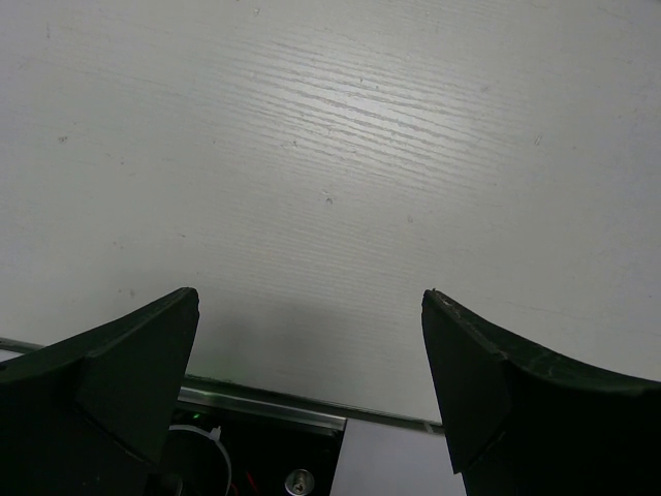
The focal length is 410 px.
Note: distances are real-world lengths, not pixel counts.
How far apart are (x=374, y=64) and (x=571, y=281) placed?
19.6cm

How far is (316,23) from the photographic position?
25.0 cm

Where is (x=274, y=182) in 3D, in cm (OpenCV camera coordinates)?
(-3.1, -4.4, 25.9)

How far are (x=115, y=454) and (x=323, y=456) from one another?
21.0 centimetres

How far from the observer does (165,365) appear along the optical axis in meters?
0.121

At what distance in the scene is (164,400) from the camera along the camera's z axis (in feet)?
0.394

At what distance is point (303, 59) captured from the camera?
252 mm

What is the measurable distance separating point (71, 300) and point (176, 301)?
0.177 m

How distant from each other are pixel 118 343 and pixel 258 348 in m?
0.182

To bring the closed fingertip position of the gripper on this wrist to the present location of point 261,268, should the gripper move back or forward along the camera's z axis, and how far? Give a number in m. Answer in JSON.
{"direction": "forward", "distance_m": 0.115}

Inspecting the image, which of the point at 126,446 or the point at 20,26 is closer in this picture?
the point at 126,446

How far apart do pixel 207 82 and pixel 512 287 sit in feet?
0.789

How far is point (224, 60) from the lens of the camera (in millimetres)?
250

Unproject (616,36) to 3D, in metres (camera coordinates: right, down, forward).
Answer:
(0.189, -0.139, 0.259)

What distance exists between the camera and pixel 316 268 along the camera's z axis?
26.6 cm

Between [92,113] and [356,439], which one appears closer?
[92,113]

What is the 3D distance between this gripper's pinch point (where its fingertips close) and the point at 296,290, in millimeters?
119

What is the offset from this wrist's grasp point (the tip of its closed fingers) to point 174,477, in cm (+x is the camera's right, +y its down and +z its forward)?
(-6.0, 8.3, 2.8)

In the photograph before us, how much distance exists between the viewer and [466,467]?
102 millimetres

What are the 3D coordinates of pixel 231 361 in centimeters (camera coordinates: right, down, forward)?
(-6.1, 7.3, 27.0)

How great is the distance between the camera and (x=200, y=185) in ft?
0.845

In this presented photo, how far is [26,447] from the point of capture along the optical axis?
0.066 meters

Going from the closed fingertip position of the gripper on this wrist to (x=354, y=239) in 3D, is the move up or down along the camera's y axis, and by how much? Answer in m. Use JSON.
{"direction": "up", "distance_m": 0.025}

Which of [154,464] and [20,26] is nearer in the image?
[154,464]

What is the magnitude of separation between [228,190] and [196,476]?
16.7cm
